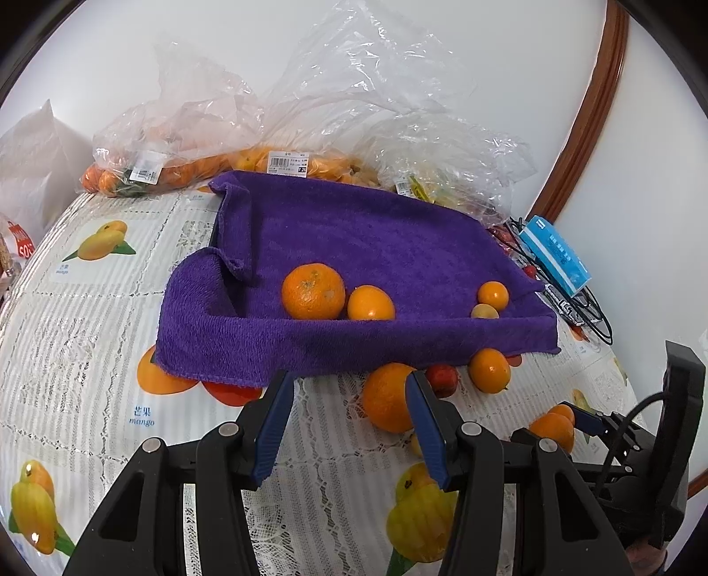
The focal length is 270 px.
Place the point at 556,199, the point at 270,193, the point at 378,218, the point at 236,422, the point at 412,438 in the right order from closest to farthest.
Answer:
the point at 236,422
the point at 412,438
the point at 270,193
the point at 378,218
the point at 556,199

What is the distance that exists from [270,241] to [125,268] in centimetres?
13.6

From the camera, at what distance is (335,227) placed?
0.28m

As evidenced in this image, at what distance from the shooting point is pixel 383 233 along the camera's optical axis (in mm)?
304

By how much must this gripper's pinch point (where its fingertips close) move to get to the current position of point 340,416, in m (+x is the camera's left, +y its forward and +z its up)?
(0.005, 0.021, -0.029)

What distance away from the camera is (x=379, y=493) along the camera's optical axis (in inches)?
4.85

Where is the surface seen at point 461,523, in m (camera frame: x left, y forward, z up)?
(-0.025, 0.042, -0.048)

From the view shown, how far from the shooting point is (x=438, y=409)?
0.283ft

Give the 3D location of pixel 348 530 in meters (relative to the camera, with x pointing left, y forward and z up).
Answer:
(0.001, 0.104, -0.113)

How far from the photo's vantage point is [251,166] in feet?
1.03

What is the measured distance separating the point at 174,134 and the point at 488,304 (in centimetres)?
37.5

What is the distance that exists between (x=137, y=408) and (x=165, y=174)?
25.3cm

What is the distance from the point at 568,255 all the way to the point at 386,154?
0.35 meters

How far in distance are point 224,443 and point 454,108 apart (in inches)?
22.81

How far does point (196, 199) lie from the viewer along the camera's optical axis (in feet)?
0.83

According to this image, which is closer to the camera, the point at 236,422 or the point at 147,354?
the point at 236,422

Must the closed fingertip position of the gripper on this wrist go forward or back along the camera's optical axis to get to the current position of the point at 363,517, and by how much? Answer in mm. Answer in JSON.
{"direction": "back", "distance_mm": 19}

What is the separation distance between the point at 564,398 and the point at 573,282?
24.6cm

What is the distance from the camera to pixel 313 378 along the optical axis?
16.3 cm

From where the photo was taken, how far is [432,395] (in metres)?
0.10

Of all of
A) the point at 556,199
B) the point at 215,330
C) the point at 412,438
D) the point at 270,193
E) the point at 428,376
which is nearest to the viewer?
the point at 215,330

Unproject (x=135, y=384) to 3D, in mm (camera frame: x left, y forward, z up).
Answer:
(126, 119, -45)

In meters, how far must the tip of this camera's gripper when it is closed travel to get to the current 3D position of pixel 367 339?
0.03

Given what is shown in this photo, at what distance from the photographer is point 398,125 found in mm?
283

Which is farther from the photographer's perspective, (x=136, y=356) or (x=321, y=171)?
(x=321, y=171)

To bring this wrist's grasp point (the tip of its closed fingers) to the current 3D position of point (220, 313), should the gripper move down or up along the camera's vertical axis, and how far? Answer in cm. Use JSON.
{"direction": "up", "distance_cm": 3.2}

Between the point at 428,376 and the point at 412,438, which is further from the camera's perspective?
the point at 428,376
